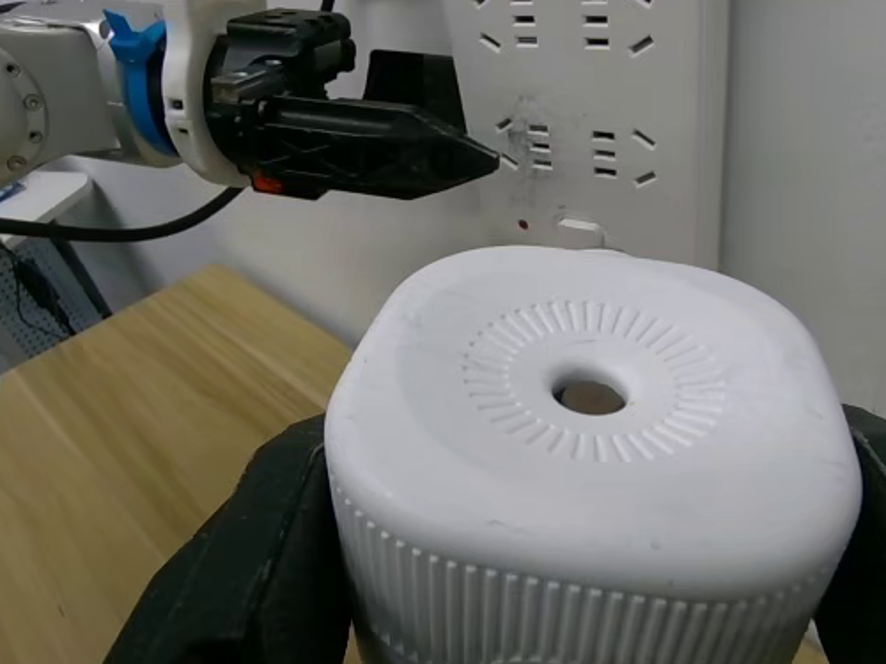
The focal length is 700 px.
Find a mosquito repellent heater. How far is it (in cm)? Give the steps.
Location: (596, 457)
Edge pixels: (334, 509), (860, 509)
Size in pixels = 860 - 334 = 526 px
Actual size ~ 5.3 cm
Depth = focal length * actual size / size in pixels = 700 * 5.3 / 526 = 7.1 cm
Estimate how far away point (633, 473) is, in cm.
6.8
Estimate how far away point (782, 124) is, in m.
0.21
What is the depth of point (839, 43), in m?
0.18
